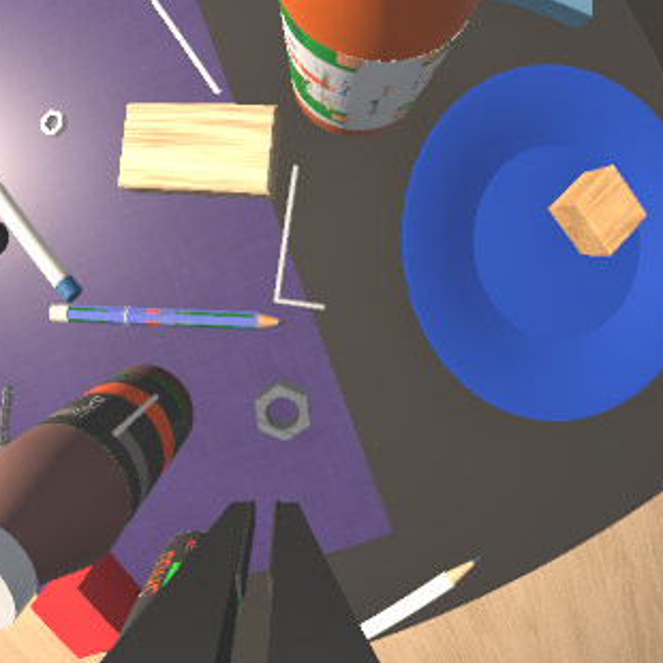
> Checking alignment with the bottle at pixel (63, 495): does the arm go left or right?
left
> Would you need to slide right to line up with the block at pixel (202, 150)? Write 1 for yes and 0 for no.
0
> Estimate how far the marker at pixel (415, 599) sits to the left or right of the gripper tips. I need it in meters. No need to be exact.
right 0.08 meters
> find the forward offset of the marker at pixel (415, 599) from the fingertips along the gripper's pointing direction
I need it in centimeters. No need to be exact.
roughly 12 centimeters
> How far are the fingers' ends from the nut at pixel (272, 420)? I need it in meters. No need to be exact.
roughly 0.13 meters
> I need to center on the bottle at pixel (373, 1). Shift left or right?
right
